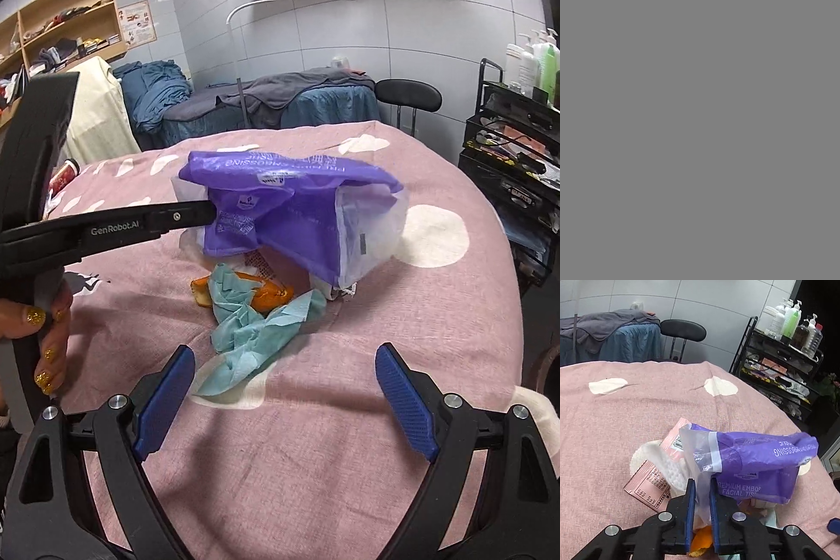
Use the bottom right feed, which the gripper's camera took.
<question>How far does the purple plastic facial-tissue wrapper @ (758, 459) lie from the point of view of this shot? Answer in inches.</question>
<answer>3.9 in.</answer>
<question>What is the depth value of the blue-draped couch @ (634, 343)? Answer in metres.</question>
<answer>0.783 m.</answer>
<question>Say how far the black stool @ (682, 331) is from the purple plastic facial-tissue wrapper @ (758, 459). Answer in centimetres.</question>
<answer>114.3 cm.</answer>
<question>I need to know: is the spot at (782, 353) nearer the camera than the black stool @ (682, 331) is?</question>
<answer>Yes.</answer>
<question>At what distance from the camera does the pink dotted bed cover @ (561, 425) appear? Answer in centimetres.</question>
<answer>18.1 cm.</answer>
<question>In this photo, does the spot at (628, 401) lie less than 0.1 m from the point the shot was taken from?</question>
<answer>No.</answer>
